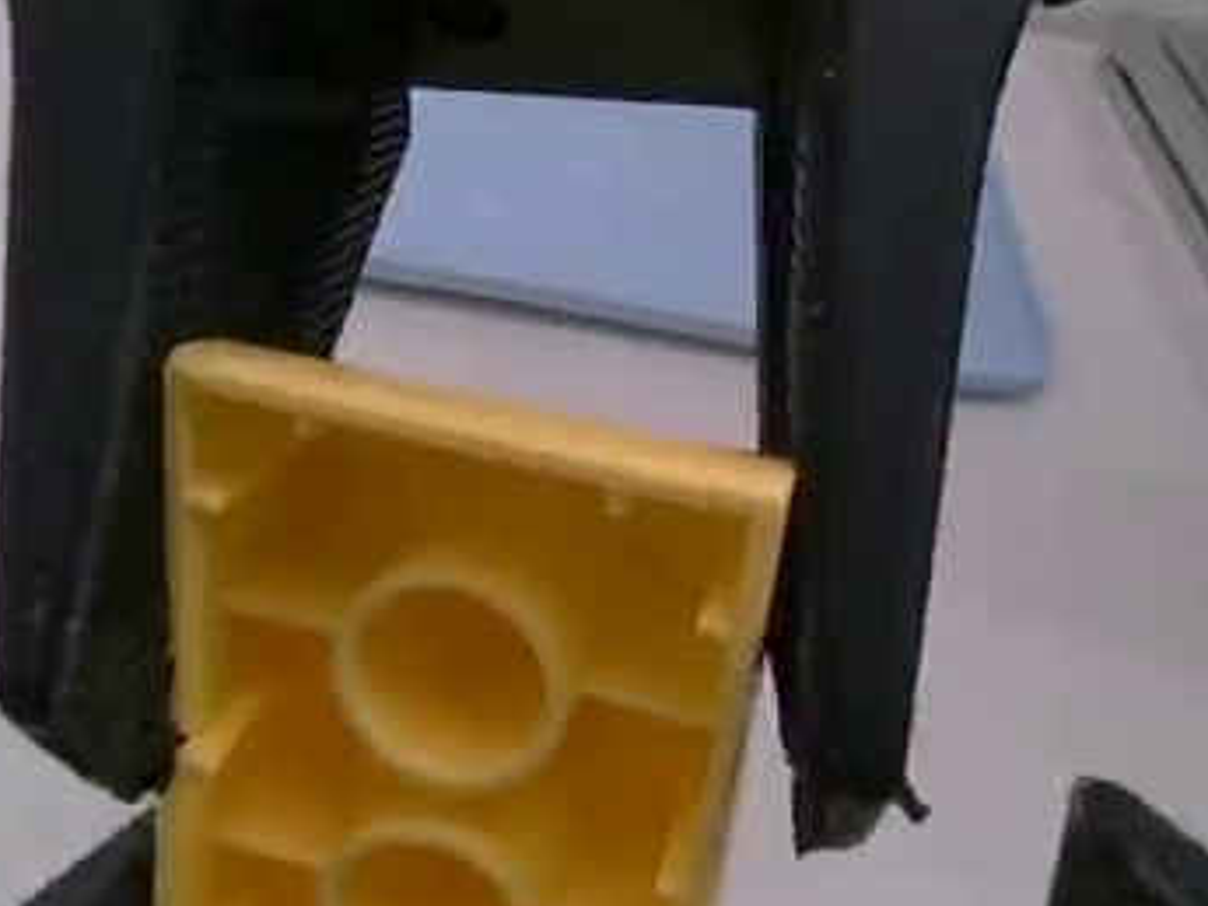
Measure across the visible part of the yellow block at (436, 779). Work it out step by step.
Actual span: about 3.0 cm
Opposite edges: (180, 732), (728, 834)
Apparent span = sqrt((728 - 180)^2 + (834 - 732)^2) = 557 px
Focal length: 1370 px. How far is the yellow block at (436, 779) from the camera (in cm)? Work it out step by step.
Distance from the camera = focal length * actual span / apparent span = 1370 * 3.0 / 557 = 7.4 cm
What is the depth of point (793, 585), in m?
0.068
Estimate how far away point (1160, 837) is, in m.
0.082
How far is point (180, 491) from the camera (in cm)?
6.9
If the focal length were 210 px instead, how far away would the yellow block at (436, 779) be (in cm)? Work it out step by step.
Distance from the camera = focal length * actual span / apparent span = 210 * 3.0 / 557 = 1.1 cm
